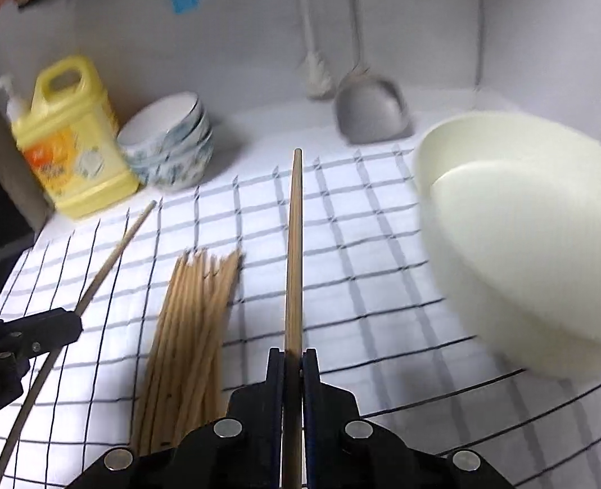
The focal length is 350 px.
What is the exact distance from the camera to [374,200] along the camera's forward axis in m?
0.35

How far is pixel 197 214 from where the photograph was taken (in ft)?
1.23

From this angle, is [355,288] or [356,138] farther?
[356,138]

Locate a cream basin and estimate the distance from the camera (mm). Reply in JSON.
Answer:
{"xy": [553, 247], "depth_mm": 249}

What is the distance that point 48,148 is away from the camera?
0.35 m

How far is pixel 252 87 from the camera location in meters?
0.45

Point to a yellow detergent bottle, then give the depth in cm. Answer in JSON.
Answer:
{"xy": [75, 152], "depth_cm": 36.7}

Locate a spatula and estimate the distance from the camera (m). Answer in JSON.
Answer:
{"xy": [370, 107], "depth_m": 0.404}

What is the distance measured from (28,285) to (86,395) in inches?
8.56

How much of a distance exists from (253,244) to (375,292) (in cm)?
12.7

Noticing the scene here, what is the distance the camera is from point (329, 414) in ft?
0.27

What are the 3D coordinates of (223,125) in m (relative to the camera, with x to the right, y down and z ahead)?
(-0.110, -0.175, 0.474)

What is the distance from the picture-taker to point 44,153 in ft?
1.15

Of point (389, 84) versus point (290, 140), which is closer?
point (389, 84)

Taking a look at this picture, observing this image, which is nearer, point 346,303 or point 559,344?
point 559,344

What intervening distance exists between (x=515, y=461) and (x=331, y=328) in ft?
0.56

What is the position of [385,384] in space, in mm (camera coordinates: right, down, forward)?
(59, 95, 218)

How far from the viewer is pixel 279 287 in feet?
0.96

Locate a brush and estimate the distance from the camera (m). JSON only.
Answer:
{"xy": [317, 67], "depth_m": 0.431}

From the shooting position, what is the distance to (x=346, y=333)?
0.826ft

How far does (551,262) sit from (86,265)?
48.0 centimetres
